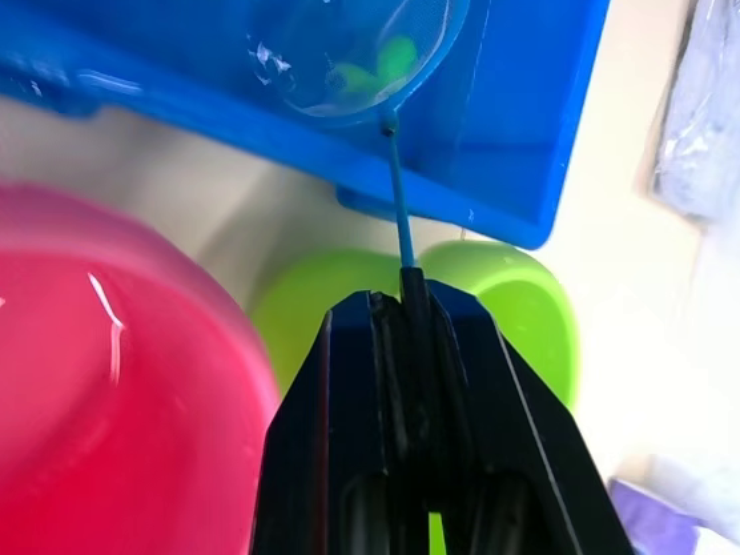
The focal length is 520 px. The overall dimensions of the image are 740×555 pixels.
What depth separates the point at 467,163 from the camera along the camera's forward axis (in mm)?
229

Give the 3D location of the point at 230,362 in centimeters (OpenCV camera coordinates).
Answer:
(-3.2, 2.0, 12.2)

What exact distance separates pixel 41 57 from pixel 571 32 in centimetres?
18.8

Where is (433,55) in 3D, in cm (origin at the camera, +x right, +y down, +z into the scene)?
(1.9, -6.9, 15.8)

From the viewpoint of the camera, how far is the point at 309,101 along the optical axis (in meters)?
0.177

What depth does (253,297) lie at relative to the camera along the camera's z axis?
21.0 cm

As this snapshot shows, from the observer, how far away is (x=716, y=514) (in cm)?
52.2

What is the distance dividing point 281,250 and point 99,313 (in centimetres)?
7.3

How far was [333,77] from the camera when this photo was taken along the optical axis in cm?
17.4

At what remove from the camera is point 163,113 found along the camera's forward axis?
108 millimetres

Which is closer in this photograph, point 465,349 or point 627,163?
point 465,349

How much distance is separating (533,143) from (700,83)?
342mm

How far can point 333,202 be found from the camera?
0.228 metres

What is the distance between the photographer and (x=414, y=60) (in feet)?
0.525

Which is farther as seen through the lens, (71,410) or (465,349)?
(71,410)

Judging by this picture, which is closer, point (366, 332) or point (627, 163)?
point (366, 332)

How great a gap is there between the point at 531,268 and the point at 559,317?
27 mm

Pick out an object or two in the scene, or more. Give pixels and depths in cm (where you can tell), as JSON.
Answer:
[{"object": "net", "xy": [379, 36]}, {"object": "green fish", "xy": [399, 55], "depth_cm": 16.3}]
